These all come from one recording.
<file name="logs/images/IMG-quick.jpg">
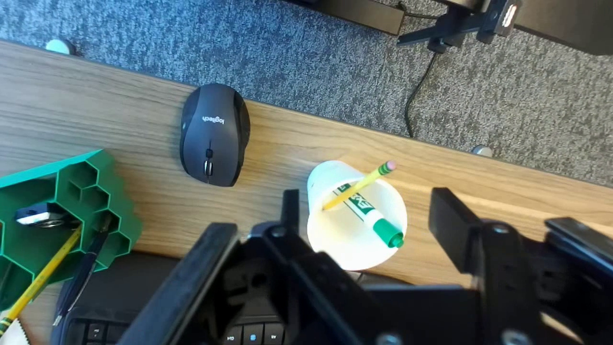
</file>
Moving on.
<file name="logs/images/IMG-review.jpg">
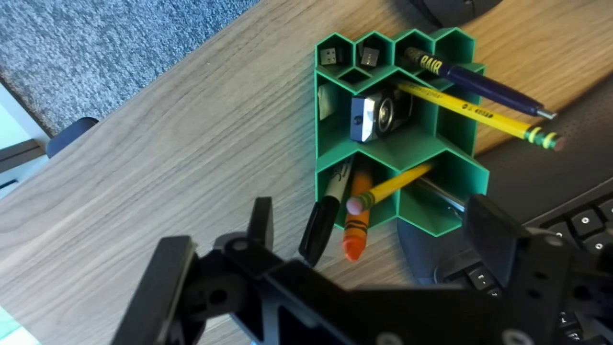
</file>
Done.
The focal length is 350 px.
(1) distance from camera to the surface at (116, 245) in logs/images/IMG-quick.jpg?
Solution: Around 35.8 cm
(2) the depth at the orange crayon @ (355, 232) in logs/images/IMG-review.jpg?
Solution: Around 21.4 cm
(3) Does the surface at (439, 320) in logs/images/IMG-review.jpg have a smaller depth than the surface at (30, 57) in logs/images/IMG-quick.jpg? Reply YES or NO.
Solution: YES
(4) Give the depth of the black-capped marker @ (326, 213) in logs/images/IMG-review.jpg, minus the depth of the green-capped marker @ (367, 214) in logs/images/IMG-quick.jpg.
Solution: -10.6 cm
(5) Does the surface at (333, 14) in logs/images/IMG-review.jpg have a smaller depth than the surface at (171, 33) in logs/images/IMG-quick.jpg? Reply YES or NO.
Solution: YES
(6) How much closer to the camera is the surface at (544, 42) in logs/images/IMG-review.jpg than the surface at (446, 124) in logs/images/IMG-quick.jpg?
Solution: 94.3 cm
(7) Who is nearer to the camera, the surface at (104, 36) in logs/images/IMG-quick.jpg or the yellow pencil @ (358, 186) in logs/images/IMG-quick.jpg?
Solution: The yellow pencil @ (358, 186) in logs/images/IMG-quick.jpg
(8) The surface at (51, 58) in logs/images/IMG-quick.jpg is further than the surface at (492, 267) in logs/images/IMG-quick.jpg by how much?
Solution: Around 24.0 cm
